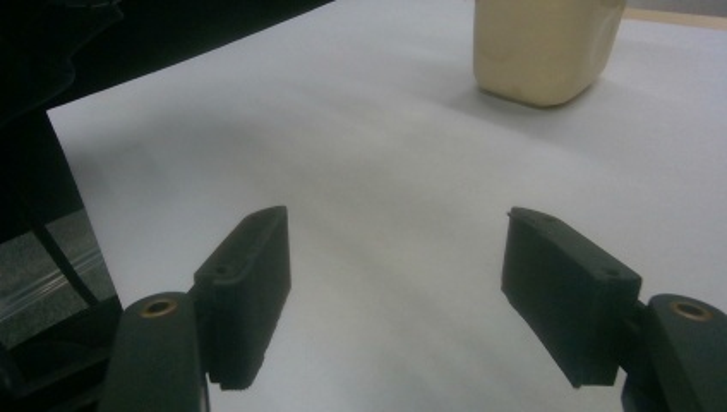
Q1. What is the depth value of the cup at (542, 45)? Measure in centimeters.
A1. 24.9

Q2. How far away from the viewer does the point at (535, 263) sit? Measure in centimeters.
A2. 8.6

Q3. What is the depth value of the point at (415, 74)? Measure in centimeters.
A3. 35.9

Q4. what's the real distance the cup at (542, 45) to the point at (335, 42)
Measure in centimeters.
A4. 27.3

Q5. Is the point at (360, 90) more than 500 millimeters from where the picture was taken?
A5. no

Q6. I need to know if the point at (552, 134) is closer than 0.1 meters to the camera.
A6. no

